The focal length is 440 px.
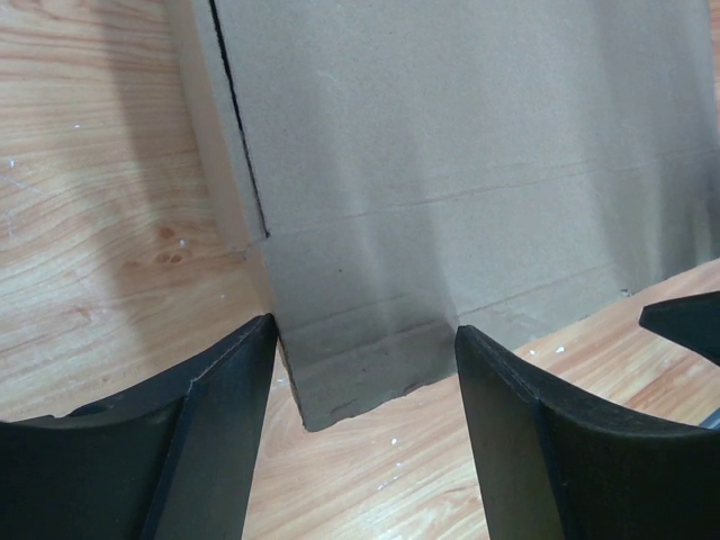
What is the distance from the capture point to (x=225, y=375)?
9.8cm

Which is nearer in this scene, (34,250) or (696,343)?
(34,250)

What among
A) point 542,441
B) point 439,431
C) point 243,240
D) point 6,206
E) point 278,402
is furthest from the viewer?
point 439,431

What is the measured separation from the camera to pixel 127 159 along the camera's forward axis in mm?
172

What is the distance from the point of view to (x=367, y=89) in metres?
0.142

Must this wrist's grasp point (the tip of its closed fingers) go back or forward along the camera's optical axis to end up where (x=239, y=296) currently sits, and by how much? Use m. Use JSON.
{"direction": "forward", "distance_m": 0.047}

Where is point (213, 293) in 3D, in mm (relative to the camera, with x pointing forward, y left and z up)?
(191, 67, -8)

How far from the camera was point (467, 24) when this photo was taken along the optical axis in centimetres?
16.0

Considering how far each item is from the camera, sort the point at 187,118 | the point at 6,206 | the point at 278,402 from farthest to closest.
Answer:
the point at 278,402 > the point at 187,118 > the point at 6,206

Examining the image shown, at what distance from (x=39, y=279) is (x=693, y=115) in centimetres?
30.8

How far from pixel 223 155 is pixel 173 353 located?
0.097 m

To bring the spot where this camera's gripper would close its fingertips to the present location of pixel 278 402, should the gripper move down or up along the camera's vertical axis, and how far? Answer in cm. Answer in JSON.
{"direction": "down", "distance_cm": 4.2}

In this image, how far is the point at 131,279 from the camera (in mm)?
176

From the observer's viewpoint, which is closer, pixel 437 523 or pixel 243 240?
pixel 243 240

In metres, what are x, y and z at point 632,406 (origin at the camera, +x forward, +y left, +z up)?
(0.337, -0.206, -0.103)

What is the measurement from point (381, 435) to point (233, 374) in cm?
15.3

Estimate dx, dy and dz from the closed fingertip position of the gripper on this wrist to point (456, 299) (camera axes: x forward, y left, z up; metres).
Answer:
(0.005, -0.032, 0.009)

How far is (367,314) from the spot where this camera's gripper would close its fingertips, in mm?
11

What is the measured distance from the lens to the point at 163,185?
17.8 cm

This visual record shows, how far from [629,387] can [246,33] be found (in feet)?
1.154

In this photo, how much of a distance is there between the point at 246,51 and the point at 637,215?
0.181 m

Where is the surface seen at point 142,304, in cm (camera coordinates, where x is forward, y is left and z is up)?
(17.9, 9.2, -1.2)

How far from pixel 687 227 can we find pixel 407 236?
168 mm

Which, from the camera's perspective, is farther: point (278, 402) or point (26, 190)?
point (278, 402)

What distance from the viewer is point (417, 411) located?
0.806 ft

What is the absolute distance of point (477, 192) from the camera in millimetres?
160

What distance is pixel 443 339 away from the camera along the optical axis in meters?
0.152
